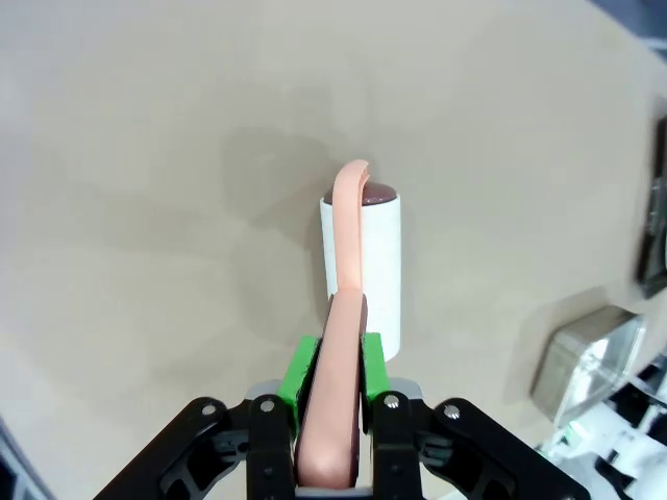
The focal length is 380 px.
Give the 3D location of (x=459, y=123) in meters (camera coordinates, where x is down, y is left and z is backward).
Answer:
(-0.093, -0.088, -0.244)

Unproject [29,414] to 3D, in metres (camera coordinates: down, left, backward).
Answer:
(0.114, 0.219, -0.192)

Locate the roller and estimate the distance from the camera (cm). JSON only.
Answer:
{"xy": [363, 260], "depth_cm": 18.0}

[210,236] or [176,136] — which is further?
[210,236]

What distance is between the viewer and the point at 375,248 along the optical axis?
19.2cm

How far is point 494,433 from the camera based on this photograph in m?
0.089

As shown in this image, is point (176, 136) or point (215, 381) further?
point (215, 381)

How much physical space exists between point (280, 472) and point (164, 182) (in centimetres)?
16.2

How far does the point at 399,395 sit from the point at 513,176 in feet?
0.776

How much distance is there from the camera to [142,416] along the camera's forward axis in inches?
8.92

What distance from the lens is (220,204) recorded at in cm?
20.4

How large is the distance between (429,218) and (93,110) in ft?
0.731

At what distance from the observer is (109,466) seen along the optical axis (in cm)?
22.9

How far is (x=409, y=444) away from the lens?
0.287 feet

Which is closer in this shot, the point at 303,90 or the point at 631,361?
the point at 303,90

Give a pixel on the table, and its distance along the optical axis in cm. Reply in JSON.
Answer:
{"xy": [157, 155], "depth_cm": 18.2}

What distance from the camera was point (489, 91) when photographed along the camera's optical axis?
0.245 m

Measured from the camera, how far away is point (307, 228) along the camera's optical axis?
0.228 m

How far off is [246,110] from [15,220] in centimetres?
14.8
